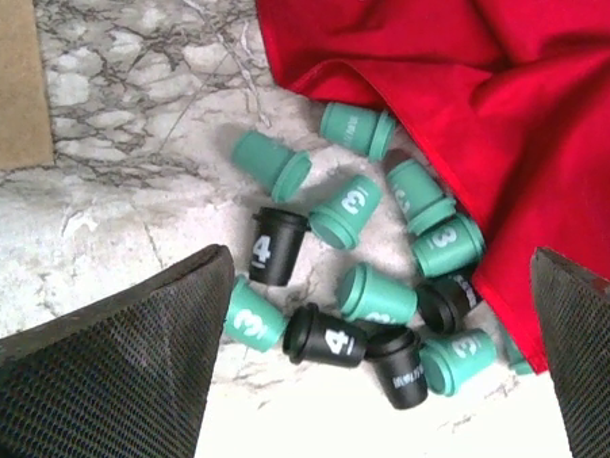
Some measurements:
Operator: Does the red cloth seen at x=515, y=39 sit on the left-hand side of the gripper in this picture? Write 1 for yes and 0 for no.
Robot: 0
